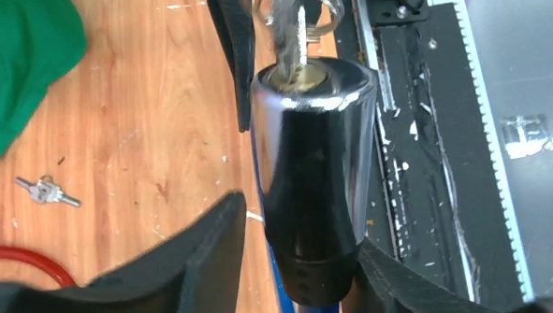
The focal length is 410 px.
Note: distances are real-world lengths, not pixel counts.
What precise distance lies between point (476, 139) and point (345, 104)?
1.338 ft

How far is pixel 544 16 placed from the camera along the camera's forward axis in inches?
19.03

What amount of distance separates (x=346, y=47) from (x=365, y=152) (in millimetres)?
416

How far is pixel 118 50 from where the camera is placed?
1.506 ft

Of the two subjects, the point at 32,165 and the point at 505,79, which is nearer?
the point at 32,165

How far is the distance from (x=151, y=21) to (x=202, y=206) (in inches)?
8.72

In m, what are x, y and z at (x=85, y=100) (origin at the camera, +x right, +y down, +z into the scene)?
(-0.205, -0.060, 0.442)

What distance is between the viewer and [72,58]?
0.45m

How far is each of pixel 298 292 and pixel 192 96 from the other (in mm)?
361

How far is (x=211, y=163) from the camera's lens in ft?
1.40

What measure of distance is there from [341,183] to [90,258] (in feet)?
1.23

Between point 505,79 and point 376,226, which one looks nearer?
point 376,226

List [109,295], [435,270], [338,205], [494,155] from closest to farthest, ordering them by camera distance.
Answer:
[109,295], [338,205], [435,270], [494,155]

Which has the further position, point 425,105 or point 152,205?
point 425,105

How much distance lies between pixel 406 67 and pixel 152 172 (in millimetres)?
304

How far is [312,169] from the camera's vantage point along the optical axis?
9.1cm

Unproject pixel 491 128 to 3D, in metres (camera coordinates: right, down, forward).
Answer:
(0.239, -0.031, 0.442)

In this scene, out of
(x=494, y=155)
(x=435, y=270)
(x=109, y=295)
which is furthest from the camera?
(x=494, y=155)

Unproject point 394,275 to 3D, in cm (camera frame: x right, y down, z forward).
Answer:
(2.8, 2.8, 9.5)

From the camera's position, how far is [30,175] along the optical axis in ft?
1.37

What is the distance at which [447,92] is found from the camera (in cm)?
45.1

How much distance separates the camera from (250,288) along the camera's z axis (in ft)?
1.29

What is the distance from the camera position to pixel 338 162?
0.09 metres
